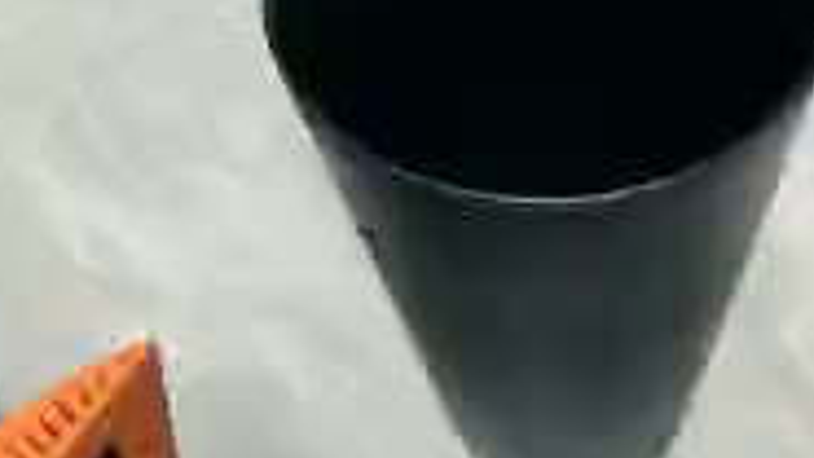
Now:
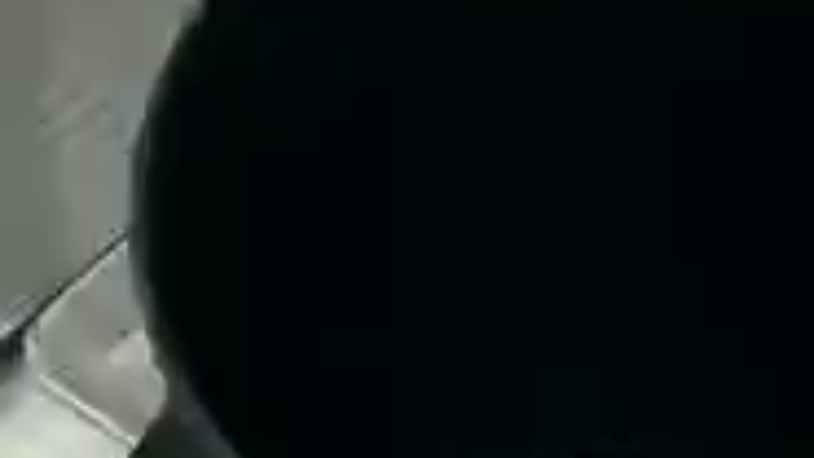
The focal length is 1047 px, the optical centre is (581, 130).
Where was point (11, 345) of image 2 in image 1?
out of view
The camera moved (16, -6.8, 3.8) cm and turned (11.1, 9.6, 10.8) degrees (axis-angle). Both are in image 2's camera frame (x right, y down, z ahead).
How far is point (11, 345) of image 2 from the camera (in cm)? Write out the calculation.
Same point in image 1: out of view, so can't triangulate
Depth by eye ≈ 36.4 cm
